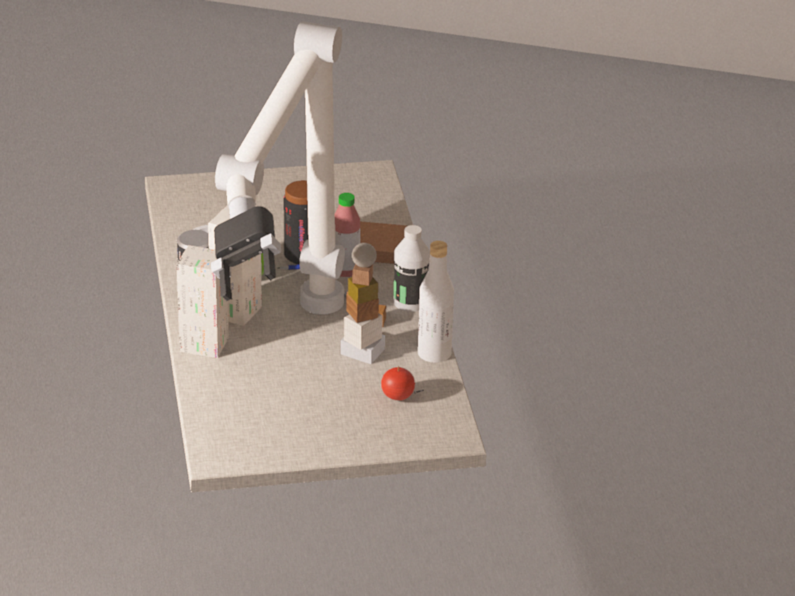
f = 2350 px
What's the camera's distance to the bottle @ <410, 269> (feet)? Format: JSON
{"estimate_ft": 14.0}
In this picture, how far from the camera is the point at <272, 164> (feet)? Format: JSON
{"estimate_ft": 19.8}
How far back from the lens is the block @ <362, 291> (feet)? Format: JSON
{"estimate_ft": 13.5}
Estimate how far from the lens the ball @ <364, 254> is. Give it in feet. Format: JSON
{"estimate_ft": 13.4}
Find the distance between the point at <673, 95> and the camera. Give it in feet. Format: JSON
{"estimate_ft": 20.9}
Can you tell me whether the point at <234, 320> or the point at <740, 186> is closer to the camera? Format: JSON
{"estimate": "point at <234, 320>"}
What's the range from the camera to the point at <260, 292> (feet)? Format: JSON
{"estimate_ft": 14.1}
